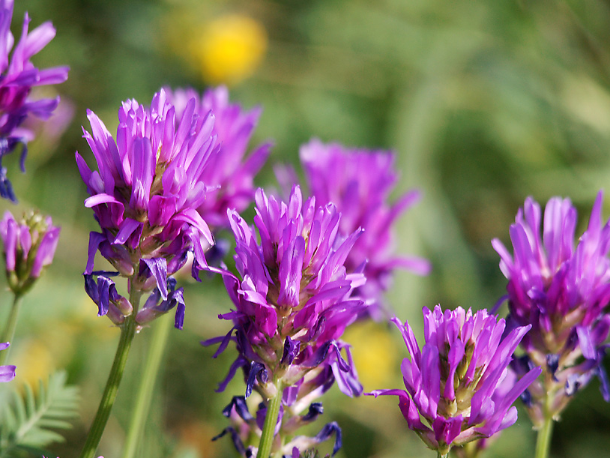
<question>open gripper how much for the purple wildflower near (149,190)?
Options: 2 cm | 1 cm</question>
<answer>2 cm</answer>
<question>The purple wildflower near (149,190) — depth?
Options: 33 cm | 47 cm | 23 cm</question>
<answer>23 cm</answer>
